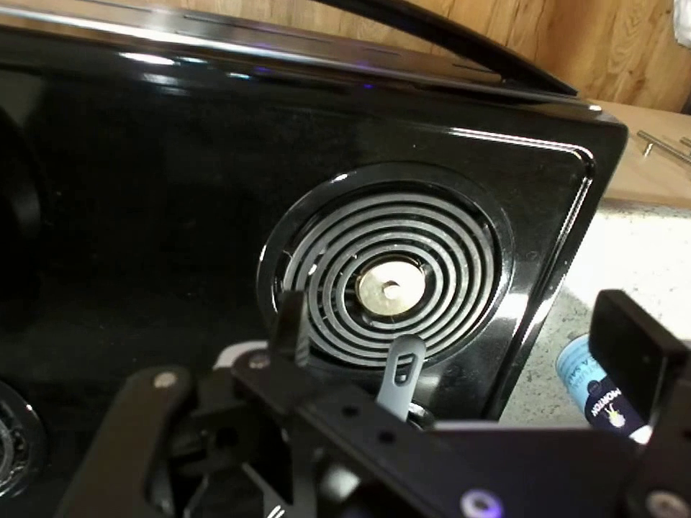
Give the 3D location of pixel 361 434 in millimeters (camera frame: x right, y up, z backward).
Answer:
(3, -28, -85)

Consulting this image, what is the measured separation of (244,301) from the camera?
47.5 centimetres

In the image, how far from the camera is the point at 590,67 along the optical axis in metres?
1.306

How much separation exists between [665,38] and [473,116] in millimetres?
1209

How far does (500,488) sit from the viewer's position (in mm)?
72

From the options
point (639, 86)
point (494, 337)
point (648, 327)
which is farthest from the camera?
point (639, 86)

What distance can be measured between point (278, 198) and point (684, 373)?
1.136 feet

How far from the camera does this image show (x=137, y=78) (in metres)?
0.359

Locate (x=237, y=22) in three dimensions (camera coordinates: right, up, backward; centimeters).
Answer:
(-9.4, 20.8, -46.5)

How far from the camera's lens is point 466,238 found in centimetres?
45.8

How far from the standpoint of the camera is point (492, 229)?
18.34 inches

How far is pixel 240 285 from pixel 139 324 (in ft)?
0.322

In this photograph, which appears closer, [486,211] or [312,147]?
[312,147]

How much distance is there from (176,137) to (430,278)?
0.804ft

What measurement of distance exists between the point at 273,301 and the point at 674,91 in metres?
1.367

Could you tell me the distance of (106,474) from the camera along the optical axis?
8.3 centimetres

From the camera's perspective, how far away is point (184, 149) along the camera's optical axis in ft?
1.286

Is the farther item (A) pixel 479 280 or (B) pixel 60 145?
(A) pixel 479 280

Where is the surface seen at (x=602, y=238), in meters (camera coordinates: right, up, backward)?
(0.269, 0.021, -0.547)

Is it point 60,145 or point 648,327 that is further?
point 60,145

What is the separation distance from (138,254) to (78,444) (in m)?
0.242

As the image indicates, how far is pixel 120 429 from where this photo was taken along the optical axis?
0.093 metres

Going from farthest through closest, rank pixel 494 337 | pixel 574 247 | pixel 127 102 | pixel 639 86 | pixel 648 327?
pixel 639 86
pixel 494 337
pixel 574 247
pixel 127 102
pixel 648 327
